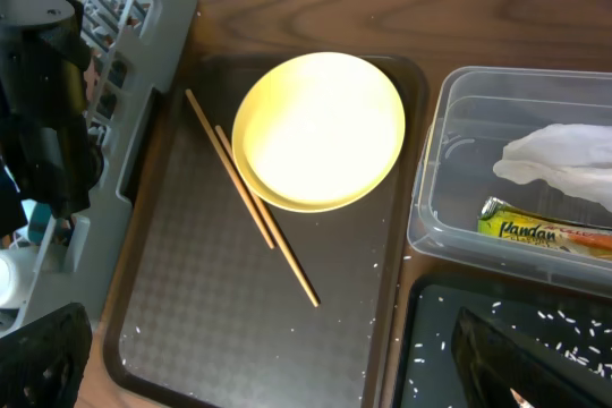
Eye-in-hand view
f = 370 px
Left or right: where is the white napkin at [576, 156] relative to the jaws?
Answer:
right
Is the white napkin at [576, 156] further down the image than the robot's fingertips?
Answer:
no
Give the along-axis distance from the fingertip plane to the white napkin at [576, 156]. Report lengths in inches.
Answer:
8.5 inches
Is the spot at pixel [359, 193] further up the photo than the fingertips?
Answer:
yes
